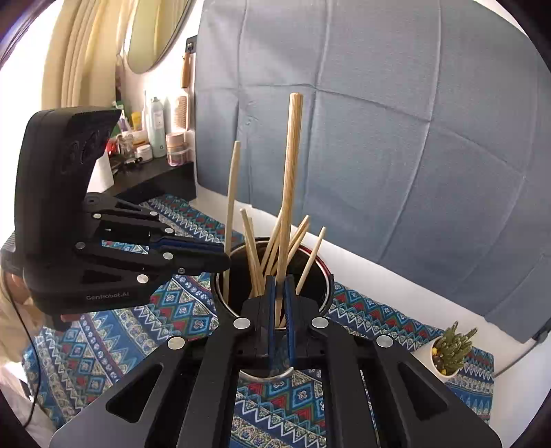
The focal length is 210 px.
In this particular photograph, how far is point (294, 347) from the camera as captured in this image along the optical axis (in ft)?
0.227

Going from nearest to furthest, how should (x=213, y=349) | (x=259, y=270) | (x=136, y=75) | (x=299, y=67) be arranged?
(x=213, y=349), (x=259, y=270), (x=299, y=67), (x=136, y=75)

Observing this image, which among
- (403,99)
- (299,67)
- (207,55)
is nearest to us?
(403,99)

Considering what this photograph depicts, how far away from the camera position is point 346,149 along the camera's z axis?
1.137 ft

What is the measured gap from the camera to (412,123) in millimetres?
256

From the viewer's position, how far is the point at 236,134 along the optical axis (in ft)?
1.571

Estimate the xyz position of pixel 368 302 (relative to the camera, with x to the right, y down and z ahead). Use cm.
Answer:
(17.3, 13.4, 34.8)

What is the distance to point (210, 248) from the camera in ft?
0.512

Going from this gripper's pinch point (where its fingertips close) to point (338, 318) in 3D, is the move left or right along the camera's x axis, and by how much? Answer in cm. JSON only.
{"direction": "right", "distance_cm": 10.5}

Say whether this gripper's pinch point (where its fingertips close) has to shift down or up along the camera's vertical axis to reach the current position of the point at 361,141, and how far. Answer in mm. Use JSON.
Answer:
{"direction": "up", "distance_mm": 189}

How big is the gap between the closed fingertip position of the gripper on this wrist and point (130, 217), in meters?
0.128

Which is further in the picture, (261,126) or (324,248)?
(324,248)

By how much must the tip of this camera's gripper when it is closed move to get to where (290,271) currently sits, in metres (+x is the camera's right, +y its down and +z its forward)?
(0.016, 0.008, 0.093)

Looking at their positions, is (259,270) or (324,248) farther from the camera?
(324,248)

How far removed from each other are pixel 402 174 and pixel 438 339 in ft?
0.893

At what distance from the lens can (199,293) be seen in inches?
13.15

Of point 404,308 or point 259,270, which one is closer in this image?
point 259,270

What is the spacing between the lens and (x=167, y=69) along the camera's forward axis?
496 mm

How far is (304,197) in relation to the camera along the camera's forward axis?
1.481 ft

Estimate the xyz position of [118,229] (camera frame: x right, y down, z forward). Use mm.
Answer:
(-117, 0, 129)

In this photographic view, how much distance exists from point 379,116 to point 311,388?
42.5cm

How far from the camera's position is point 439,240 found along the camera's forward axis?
1.007ft

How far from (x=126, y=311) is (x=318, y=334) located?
1.142ft

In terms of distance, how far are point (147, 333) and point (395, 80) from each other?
21.96 inches

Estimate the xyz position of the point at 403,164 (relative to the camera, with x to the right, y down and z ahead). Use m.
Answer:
(0.216, -0.109, 0.297)

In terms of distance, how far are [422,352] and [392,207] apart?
0.834ft

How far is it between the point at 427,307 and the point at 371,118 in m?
0.423
